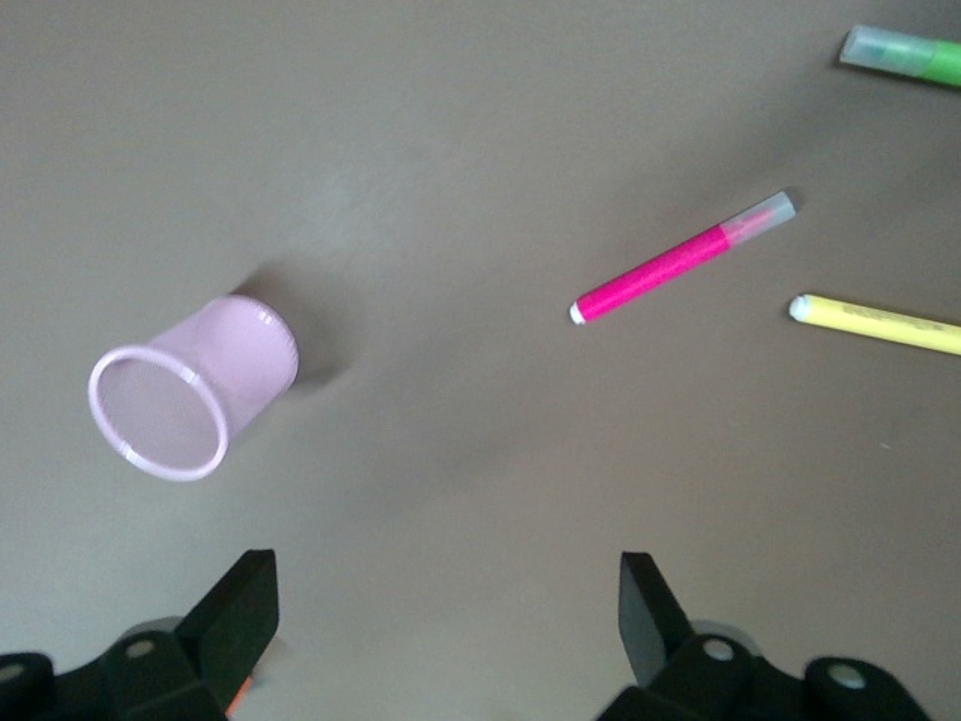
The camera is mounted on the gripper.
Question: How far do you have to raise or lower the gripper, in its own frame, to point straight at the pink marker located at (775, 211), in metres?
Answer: 0.133 m up

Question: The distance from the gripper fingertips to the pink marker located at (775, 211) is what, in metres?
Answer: 0.269 m

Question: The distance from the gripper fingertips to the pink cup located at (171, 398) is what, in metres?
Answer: 0.319 m

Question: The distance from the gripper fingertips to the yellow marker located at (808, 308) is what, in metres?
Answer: 0.271 m

